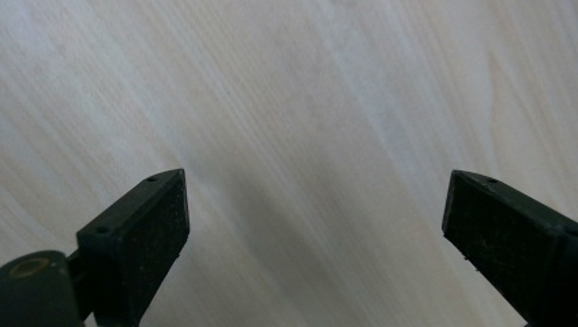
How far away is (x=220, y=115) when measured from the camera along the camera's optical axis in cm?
12.8

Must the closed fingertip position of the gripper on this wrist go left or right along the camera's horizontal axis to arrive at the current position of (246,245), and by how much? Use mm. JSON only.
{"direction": "left", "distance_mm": 29}

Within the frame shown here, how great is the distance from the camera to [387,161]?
0.469ft

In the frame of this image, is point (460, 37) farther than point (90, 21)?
Yes

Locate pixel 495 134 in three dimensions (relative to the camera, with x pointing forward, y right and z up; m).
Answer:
(0.150, 0.106, 0.015)

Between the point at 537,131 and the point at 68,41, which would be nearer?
the point at 68,41

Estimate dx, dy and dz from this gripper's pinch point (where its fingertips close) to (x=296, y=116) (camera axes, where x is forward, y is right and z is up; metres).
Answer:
(0.021, -0.005, 0.027)

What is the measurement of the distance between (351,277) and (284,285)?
0.034 meters

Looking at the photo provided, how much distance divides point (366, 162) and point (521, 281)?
0.263ft

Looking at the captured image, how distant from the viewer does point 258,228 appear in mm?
138

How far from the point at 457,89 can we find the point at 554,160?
7.1 centimetres

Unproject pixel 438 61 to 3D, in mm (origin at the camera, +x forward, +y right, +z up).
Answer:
(140, 71, 48)

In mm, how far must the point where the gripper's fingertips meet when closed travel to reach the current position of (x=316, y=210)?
33

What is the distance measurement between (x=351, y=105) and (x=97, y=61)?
10.8cm

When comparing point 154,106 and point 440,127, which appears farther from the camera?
point 440,127

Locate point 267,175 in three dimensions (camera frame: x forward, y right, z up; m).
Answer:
(0.135, -0.009, -0.005)

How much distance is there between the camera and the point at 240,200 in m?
0.135

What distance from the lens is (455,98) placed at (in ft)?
0.473

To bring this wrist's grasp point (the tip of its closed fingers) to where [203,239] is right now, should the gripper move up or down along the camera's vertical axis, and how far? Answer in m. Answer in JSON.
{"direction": "down", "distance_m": 0.028}

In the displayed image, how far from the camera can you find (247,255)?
0.139 meters

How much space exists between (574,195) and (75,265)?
227mm

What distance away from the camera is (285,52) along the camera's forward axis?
129 mm

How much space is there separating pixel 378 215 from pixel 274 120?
6.9 cm

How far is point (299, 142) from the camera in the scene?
13.5cm

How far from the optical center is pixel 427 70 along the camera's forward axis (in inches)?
5.50
